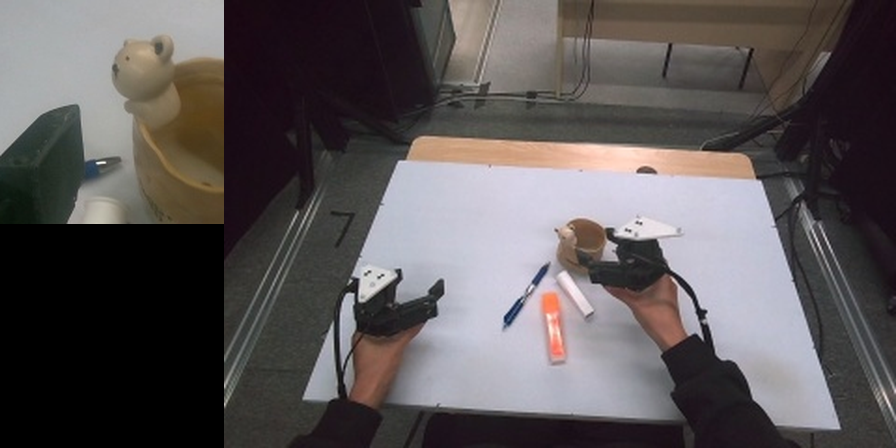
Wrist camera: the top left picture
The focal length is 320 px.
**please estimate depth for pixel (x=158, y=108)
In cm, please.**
approximately 13.5 cm

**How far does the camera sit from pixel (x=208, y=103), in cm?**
approximately 17.1 cm

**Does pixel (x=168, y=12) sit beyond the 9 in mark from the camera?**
yes

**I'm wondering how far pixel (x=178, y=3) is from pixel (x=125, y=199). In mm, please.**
approximately 242 mm

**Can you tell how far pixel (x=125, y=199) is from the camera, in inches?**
approximately 7.8 in

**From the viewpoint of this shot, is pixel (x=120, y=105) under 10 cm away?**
no

